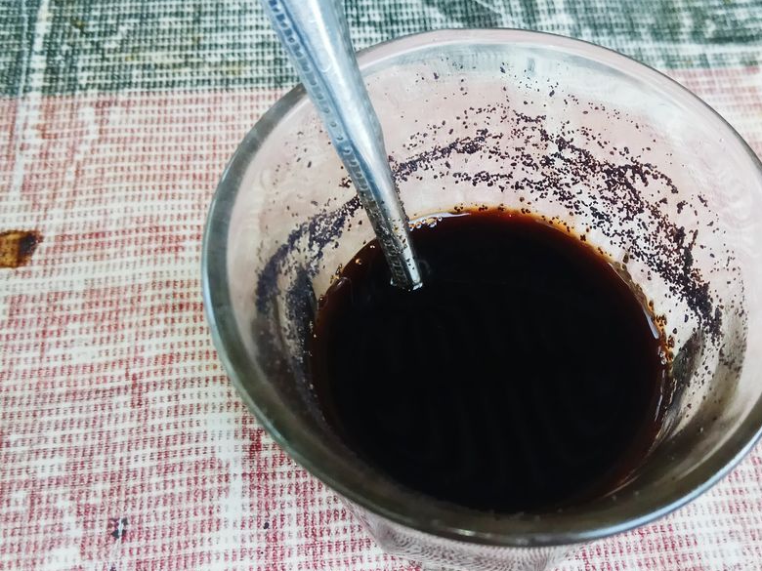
Looking at the spot at (100, 112) and the glass rim at (387, 488), what sits nearer the lens is the glass rim at (387, 488).
The metal spoon at (307, 11) appears at a camera distance of 0.17 meters.
In this image, the spot at (159, 86) is behind the spot at (197, 539) by roughly 0.05 meters.
The distance from the metal spoon at (307, 11) to the black coffee at (492, 364) is 0.07 meters.
The direct distance between the glass rim at (387, 488) and the spot at (100, 112) works out to 0.12 meters.
From where the picture was taken, the black coffee at (492, 364) is about 0.22 meters away.
The estimated depth of the spot at (334, 342) from the camera is 0.22 meters.
